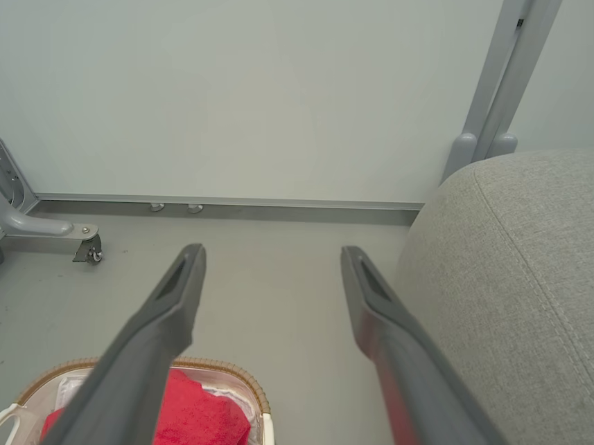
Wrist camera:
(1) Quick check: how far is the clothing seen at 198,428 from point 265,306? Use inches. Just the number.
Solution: 12
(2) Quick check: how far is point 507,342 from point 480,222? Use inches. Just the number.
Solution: 4
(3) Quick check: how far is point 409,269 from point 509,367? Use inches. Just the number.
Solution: 7
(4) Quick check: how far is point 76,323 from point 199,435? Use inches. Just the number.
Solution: 16
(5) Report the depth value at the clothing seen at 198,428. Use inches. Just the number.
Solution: 12
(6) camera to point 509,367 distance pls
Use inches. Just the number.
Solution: 10
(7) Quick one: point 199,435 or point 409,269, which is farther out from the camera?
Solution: point 409,269
